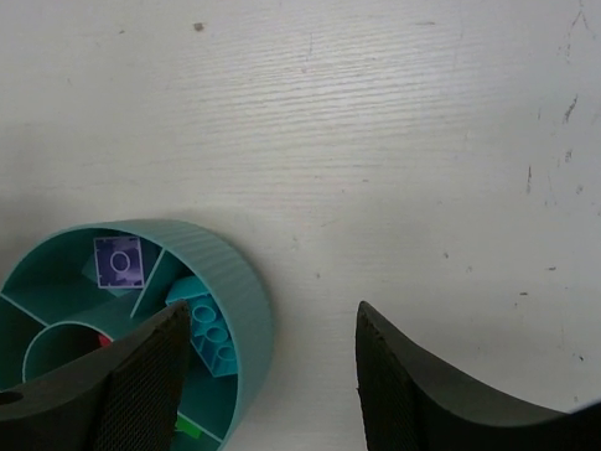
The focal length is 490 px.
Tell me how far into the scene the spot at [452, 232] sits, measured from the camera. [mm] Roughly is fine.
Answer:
302 mm
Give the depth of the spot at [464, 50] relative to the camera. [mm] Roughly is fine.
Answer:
295 mm
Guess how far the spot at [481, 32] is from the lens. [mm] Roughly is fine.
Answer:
292 mm
